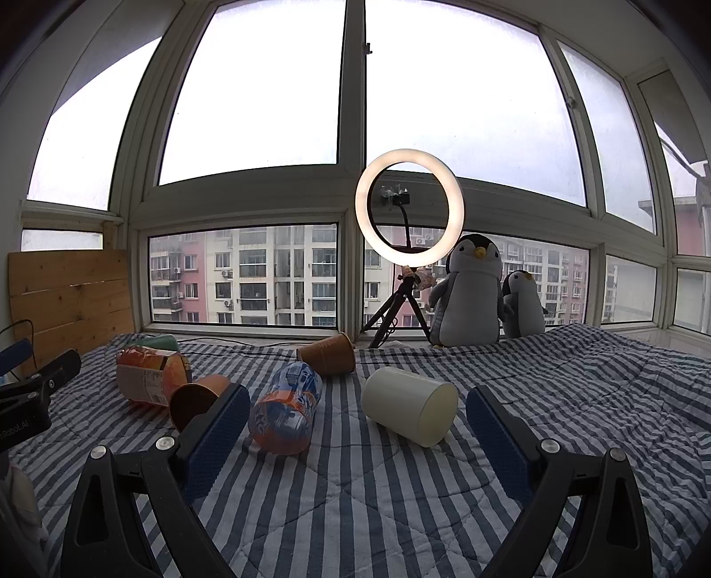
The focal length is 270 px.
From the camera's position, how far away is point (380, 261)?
728 mm

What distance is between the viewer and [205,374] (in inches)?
17.09

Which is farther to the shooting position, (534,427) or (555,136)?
(555,136)

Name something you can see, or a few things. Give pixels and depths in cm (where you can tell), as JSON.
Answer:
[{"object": "striped quilt", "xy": [578, 400], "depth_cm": 30.8}, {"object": "white cup", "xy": [409, 411], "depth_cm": 26.4}, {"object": "ring light", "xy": [409, 207]}, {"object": "soda bottle", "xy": [287, 407], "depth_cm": 24.6}]

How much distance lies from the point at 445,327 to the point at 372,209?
337 mm

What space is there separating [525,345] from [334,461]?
1.774ft

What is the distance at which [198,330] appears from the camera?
0.722 m

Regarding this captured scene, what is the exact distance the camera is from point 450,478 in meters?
0.212

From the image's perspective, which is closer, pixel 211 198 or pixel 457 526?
pixel 457 526

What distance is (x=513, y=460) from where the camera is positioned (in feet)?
0.211

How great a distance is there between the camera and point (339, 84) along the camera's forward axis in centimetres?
62.0

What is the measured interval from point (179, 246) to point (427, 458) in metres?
0.868

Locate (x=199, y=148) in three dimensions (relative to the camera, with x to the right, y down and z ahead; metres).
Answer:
(-0.488, -0.491, 0.641)

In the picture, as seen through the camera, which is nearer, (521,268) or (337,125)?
(337,125)

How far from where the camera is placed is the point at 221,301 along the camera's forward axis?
0.764m

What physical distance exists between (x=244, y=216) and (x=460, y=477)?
73.2 centimetres

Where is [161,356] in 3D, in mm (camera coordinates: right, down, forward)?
(-260, 65, 294)

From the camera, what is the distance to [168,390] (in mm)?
242
